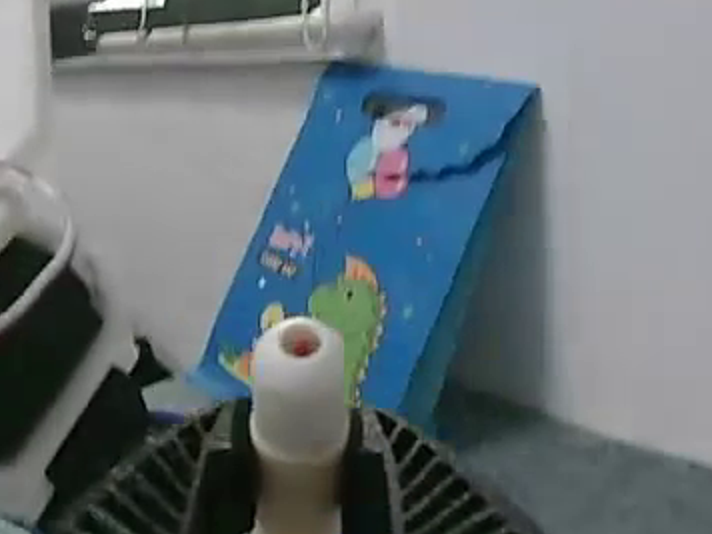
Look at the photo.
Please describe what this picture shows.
The picture shows a dark ribbed gripper holding a white cylindrical object in front of a blue bag, decorated with a green dinosaur and balloons, that leans against a pale wall.

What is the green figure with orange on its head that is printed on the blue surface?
It is a cartoon dinosaur.

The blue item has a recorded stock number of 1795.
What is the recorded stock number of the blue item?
Stock number 1795.

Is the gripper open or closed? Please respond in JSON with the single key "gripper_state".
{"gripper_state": "closed"}

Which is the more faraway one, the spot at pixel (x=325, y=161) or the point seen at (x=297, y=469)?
The spot at pixel (x=325, y=161).

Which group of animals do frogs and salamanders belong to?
Frogs and salamanders are amphibians.

